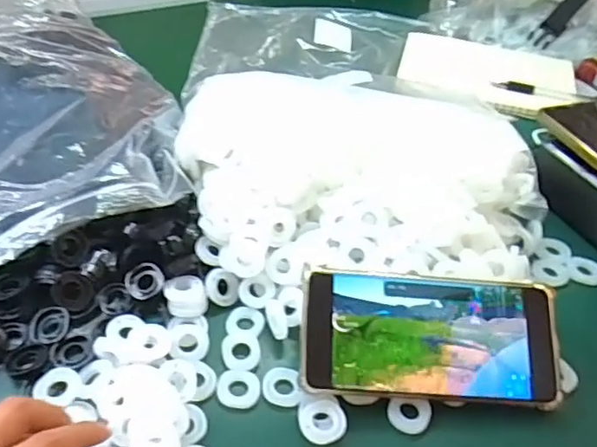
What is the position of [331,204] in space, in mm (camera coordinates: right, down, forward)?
(25, -15, 439)

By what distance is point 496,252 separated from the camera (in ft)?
1.375

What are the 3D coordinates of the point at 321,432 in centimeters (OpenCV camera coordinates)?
(1.3, 12.5, 33.7)

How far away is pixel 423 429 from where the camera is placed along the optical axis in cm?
34.8

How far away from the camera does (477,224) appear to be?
1.384 feet

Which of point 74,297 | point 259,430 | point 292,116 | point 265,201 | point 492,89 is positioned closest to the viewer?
point 259,430

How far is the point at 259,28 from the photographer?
0.690 meters

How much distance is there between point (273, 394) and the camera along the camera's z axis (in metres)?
0.355

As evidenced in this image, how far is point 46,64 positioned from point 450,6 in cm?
51.7

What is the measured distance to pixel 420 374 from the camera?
353 mm

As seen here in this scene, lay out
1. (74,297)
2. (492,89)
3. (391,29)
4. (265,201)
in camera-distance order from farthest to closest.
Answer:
(391,29) → (492,89) → (265,201) → (74,297)

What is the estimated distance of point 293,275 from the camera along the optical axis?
1.340ft

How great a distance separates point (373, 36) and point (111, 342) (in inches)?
20.82

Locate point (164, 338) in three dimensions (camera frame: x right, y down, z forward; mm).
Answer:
(-89, 76, 367)

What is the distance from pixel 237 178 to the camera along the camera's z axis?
0.440 m

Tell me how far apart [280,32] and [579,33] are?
1.197 feet

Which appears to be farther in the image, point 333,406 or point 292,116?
point 292,116

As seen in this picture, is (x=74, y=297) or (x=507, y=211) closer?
(x=74, y=297)

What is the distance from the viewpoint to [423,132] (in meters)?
0.485

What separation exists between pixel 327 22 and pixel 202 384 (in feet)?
1.669

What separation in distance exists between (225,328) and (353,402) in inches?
3.86

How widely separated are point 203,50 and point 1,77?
0.275 m

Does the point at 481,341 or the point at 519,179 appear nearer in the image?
the point at 481,341
